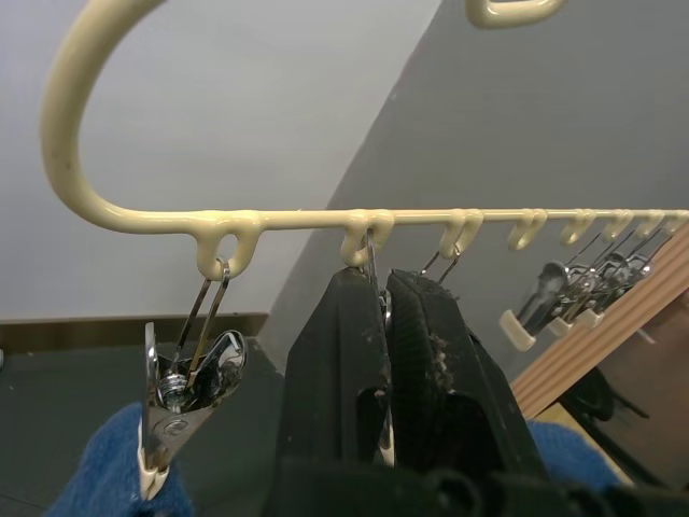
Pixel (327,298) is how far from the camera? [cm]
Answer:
It's roughly 8.3 centimetres from the lens.
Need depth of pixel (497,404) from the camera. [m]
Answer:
It's roughly 0.066 metres from the lens.
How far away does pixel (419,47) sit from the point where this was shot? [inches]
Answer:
Looks like 32.3 inches.
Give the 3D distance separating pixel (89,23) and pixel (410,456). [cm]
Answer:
The distance is about 9.2 centimetres.
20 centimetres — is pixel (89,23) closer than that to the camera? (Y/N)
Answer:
Y
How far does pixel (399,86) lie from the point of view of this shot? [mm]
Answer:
Looks like 857 millimetres.
